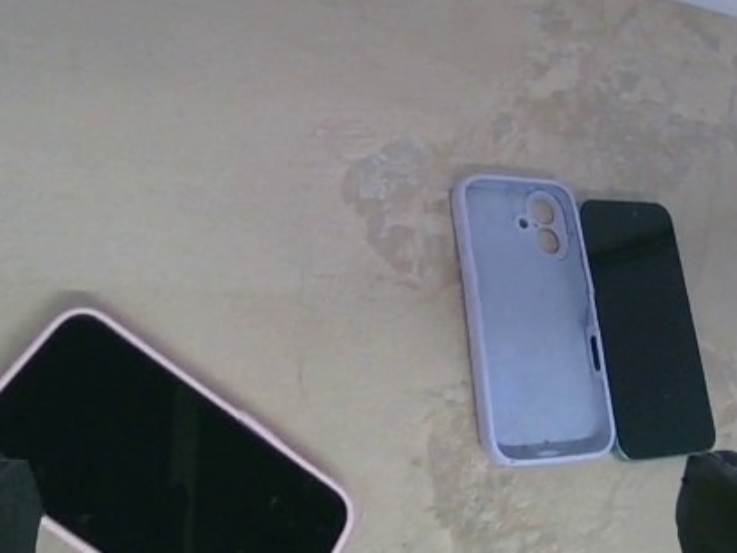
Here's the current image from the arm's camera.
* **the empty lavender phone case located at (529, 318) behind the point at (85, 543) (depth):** 11.4 centimeters
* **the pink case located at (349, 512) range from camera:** 30.4 centimeters
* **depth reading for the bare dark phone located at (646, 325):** 40.1 centimeters
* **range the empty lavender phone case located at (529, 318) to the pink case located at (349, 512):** 14.2 centimeters
